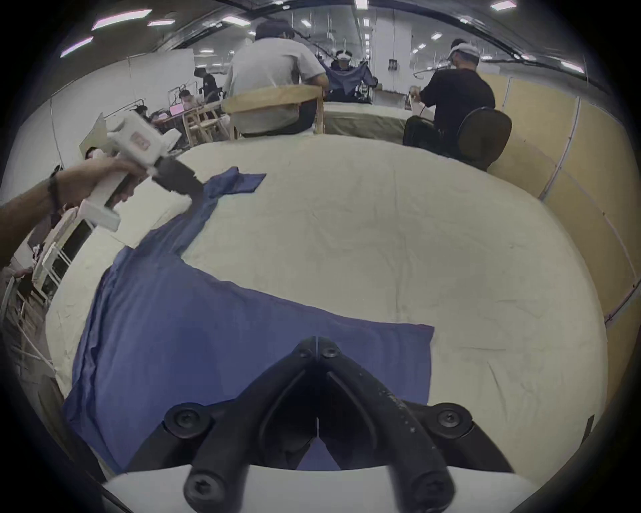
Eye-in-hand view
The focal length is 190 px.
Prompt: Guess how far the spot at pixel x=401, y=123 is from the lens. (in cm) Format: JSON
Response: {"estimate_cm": 122.2}

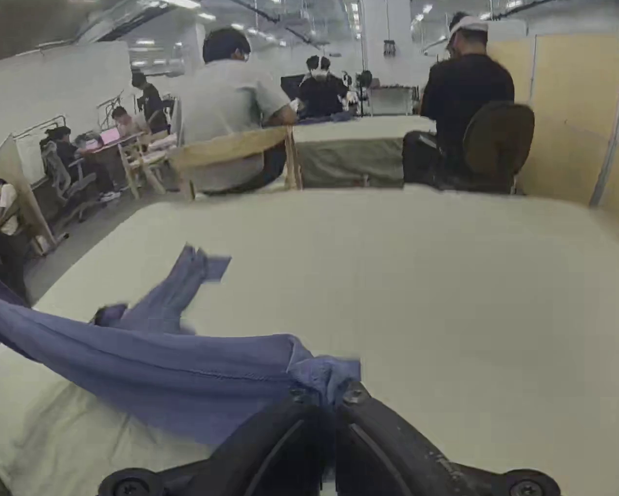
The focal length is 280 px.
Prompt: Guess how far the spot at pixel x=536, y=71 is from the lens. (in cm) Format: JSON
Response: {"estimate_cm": 130.4}

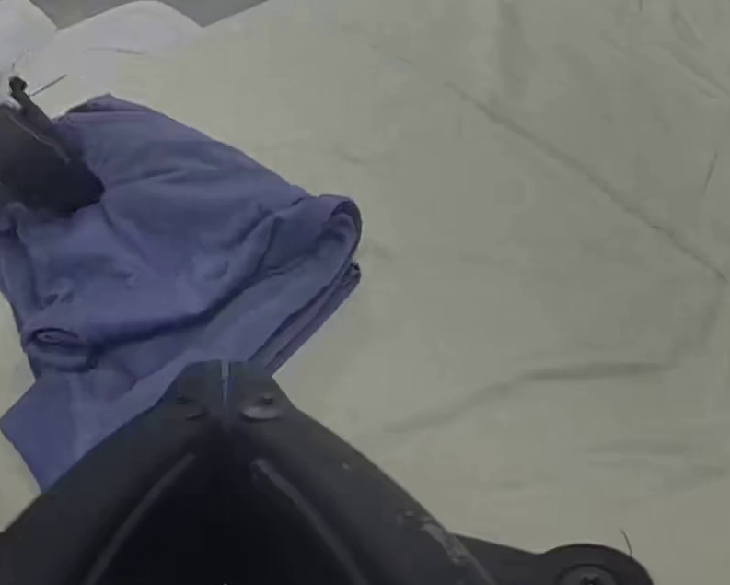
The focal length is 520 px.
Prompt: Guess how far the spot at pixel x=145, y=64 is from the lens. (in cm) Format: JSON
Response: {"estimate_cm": 44.1}

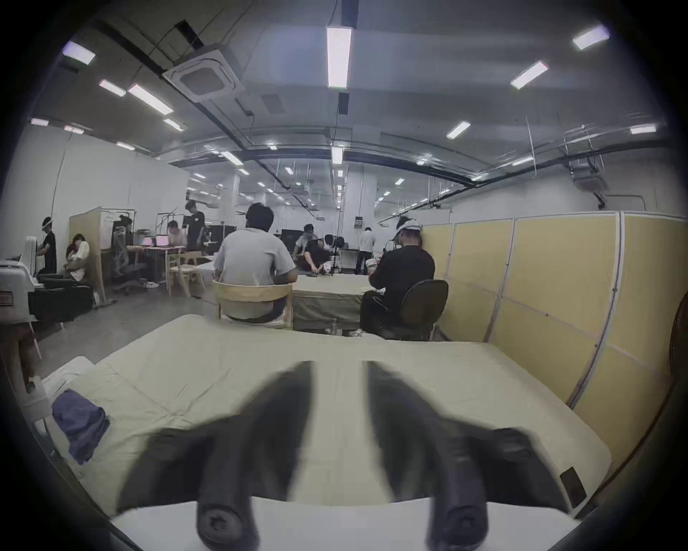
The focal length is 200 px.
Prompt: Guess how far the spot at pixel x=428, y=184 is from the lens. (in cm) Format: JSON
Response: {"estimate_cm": 740.3}

